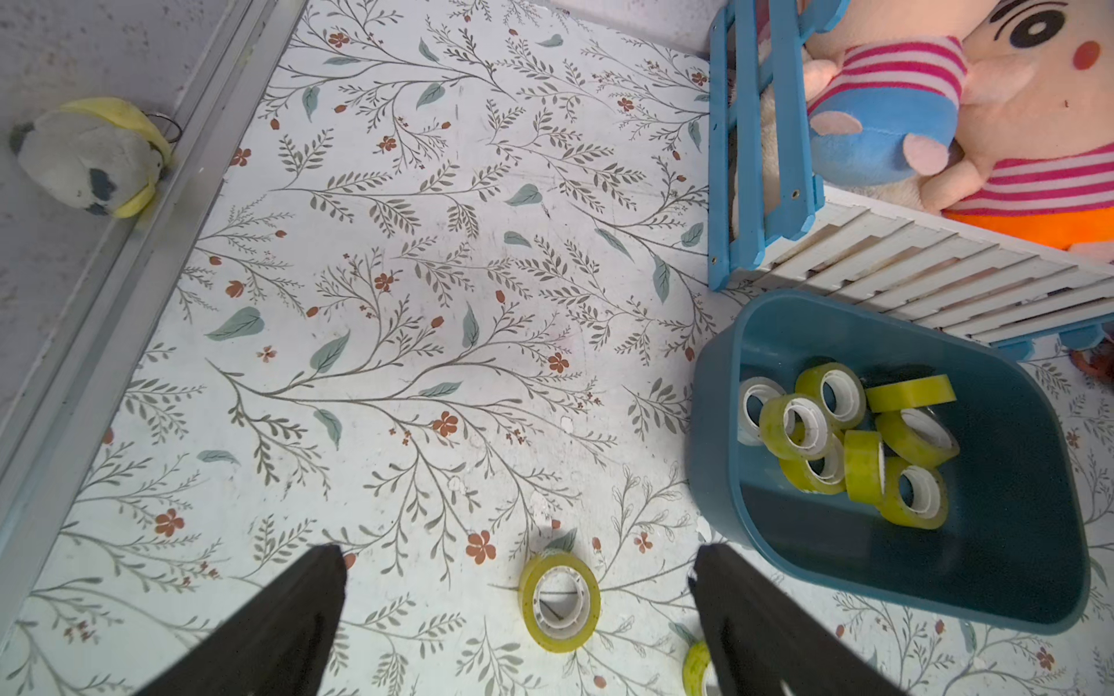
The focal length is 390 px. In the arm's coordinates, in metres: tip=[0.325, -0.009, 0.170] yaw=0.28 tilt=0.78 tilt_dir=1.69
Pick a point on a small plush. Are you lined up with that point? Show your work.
Small plush: at (90, 151)
Where the gripper would land if lowered straight down: (489, 509)
Gap right in the picture ≈ -0.260 m
Gap up in the picture ≈ 0.205 m
Picture right, in the arm's axes = (cos(yaw), sin(yaw)) = (cos(0.28), sin(0.28)) = (0.961, 0.276)
Picture up, in the arm's axes = (-sin(yaw), cos(yaw)) = (-0.276, 0.961)
Move = gap right × picture right + gap up × picture up = -0.260 × (0.961, 0.276) + 0.205 × (-0.276, 0.961) = (-0.306, 0.125) m
New position = tip + move = (0.325, -0.009) + (-0.306, 0.125) = (0.019, 0.116) m
Length of the move = √((-0.306)² + 0.125²) = 0.331 m
Lined up (within 0.02 m)? 0.331 ≥ 0.02, so no
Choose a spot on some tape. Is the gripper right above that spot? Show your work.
Tape: at (833, 375)
Where the gripper would land if lowered straight down: (489, 509)
Gap right in the picture ≈ 0.266 m
Gap up in the picture ≈ 0.089 m
Picture right, in the arm's axes = (cos(yaw), sin(yaw)) = (cos(0.28), sin(0.28)) = (0.961, 0.276)
Picture up, in the arm's axes = (-sin(yaw), cos(yaw)) = (-0.276, 0.961)
Move = gap right × picture right + gap up × picture up = 0.266 × (0.961, 0.276) + 0.089 × (-0.276, 0.961) = (0.231, 0.159) m
New position = tip + move = (0.325, -0.009) + (0.231, 0.159) = (0.556, 0.150) m
Length of the move = √(0.231² + 0.159²) = 0.280 m
Lined up (within 0.02 m)? 0.280 ≥ 0.02, so no
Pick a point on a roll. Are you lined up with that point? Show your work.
Roll: at (922, 515)
Where the gripper would land if lowered straight down: (489, 509)
Gap right in the picture ≈ 0.312 m
Gap up in the picture ≈ -0.008 m
Picture right, in the arm's axes = (cos(yaw), sin(yaw)) = (cos(0.28), sin(0.28)) = (0.961, 0.276)
Picture up, in the arm's axes = (-sin(yaw), cos(yaw)) = (-0.276, 0.961)
Move = gap right × picture right + gap up × picture up = 0.312 × (0.961, 0.276) + (-0.008) × (-0.276, 0.961) = (0.302, 0.078) m
New position = tip + move = (0.325, -0.009) + (0.302, 0.078) = (0.627, 0.069) m
Length of the move = √(0.302² + 0.078²) = 0.312 m
Lined up (within 0.02 m)? 0.312 ≥ 0.02, so no
